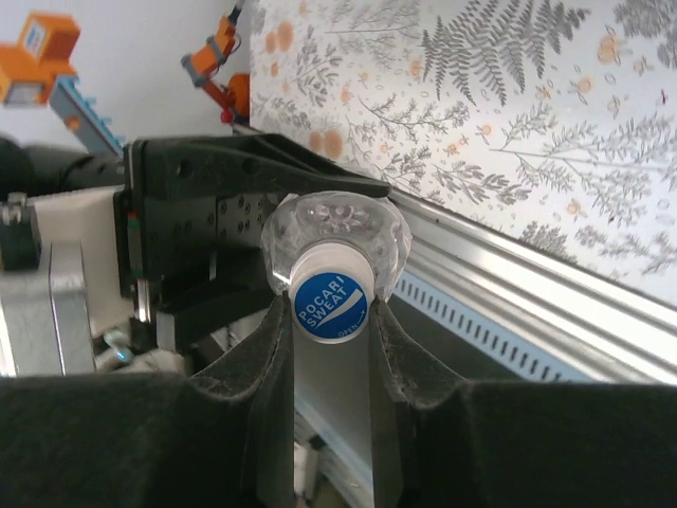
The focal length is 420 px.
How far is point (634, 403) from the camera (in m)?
0.033
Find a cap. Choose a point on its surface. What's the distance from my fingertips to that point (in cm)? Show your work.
Where the fingertips would meet: pixel (335, 306), depth: about 14.9 cm
Cap: pixel (332, 274), depth: about 14.0 cm
Ahead = object depth - fingertip depth = 14.0 - 14.9 = -0.9 cm
Right of the fingertips: about -0.1 cm
Down from the fingertips: about -1.2 cm
Distance = sqrt(ahead^2 + right^2 + down^2) = sqrt((-0.9)^2 + (-0.1)^2 + (-1.2)^2) = 1.5 cm
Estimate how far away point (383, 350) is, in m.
0.095
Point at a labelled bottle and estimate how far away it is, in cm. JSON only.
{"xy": [334, 248], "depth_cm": 15.1}
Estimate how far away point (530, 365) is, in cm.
41.0
